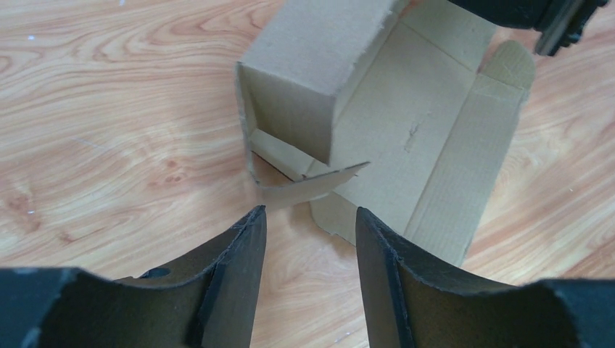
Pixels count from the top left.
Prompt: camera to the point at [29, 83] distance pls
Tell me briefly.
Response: Estimated at 8.2 inches.

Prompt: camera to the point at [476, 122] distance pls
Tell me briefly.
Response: Estimated at 11.1 inches.

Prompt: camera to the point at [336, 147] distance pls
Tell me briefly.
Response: Estimated at 9.8 inches.

